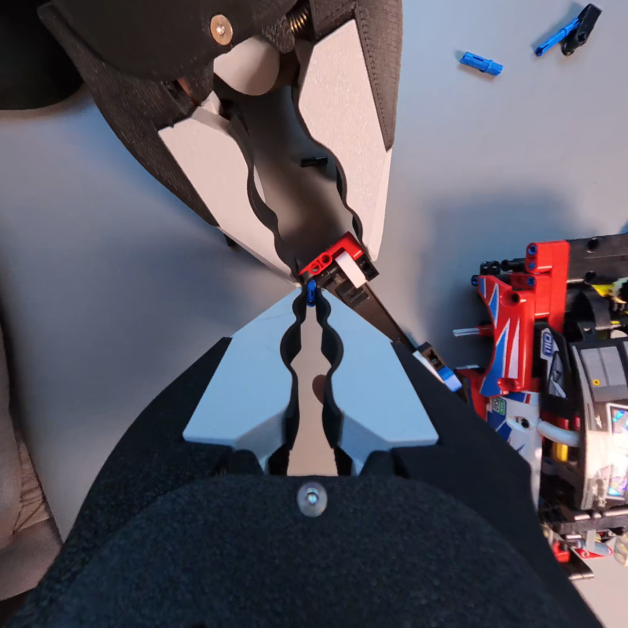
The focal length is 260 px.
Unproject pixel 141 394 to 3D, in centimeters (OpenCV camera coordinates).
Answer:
(-11.9, 5.6, 18.2)

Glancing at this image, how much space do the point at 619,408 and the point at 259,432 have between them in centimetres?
16.8

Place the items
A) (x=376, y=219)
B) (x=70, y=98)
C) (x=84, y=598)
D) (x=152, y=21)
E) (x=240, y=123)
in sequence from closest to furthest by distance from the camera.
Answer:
(x=84, y=598)
(x=152, y=21)
(x=240, y=123)
(x=376, y=219)
(x=70, y=98)

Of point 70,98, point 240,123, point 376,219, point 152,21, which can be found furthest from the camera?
point 70,98

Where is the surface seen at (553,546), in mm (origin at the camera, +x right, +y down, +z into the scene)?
(169, 164, 186)

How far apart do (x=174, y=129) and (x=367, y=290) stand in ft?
0.42

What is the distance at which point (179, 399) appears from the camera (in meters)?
0.07

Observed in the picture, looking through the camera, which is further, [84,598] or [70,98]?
[70,98]

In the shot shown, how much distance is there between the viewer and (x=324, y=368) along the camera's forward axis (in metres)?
0.19

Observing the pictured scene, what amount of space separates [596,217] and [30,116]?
14.08 inches

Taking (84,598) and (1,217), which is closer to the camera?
(84,598)

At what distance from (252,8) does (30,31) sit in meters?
0.15

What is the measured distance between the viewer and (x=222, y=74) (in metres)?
0.10

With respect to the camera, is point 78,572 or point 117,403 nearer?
point 78,572

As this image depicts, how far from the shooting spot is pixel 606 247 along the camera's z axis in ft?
0.43

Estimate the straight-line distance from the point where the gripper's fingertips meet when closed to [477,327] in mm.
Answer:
109

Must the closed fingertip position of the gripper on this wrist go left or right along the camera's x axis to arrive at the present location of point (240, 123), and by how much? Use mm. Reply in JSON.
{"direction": "left", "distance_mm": 29}

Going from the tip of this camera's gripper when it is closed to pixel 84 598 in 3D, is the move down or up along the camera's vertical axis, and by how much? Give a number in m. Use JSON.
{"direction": "down", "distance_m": 0.056}

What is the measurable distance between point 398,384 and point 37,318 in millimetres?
225

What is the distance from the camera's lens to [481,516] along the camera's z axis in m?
0.05

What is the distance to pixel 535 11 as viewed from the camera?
156 millimetres

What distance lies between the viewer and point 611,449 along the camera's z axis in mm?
125

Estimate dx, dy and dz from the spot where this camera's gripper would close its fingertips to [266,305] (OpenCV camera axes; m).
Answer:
(-0.032, 0.009, 0.024)

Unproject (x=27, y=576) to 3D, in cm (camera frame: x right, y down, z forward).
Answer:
(-20.7, 19.0, 19.1)

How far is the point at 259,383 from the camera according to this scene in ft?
0.26

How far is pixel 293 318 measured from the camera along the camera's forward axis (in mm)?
106
